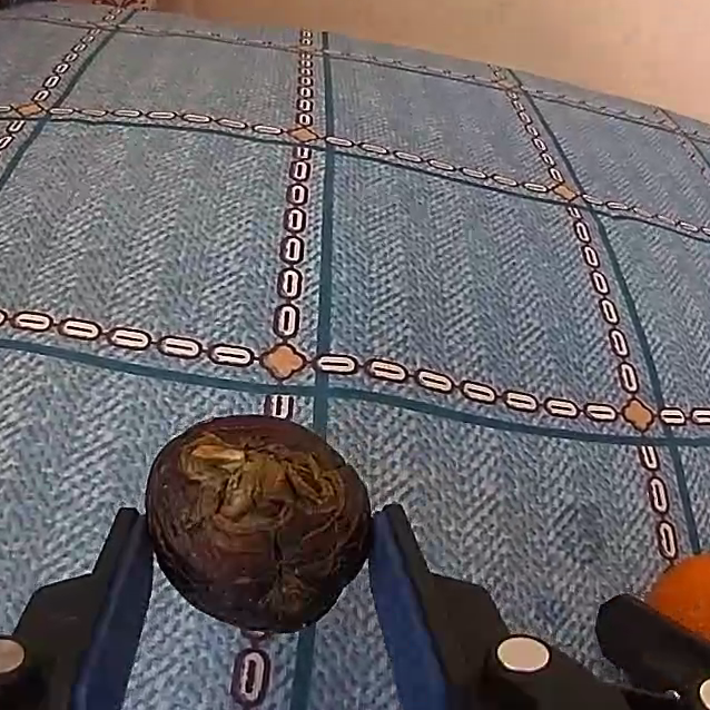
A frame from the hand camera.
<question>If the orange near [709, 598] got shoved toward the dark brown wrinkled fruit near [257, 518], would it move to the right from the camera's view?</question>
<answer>no</answer>
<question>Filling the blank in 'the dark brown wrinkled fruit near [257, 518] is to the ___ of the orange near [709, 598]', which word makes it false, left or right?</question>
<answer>right</answer>
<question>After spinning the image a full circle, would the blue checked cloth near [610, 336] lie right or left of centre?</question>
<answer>right</answer>
